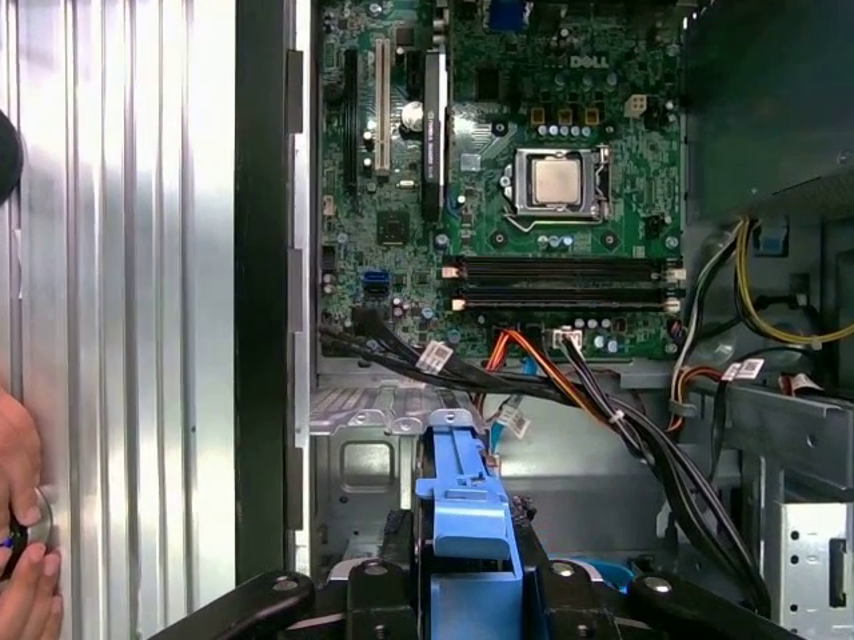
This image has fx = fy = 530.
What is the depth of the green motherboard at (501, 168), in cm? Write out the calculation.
Actual size ≈ 20.4 cm
Opposite edges: (499, 327), (503, 26)
Apparent size = sqrt((503 - 499)^2 + (327 - 26)^2) = 301 px
Distance from the camera = focal length * actual size / apparent size = 530 * 20.4 / 301 = 35.9 cm
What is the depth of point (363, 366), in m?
0.364
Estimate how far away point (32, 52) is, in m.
0.363
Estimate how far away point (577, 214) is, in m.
0.352
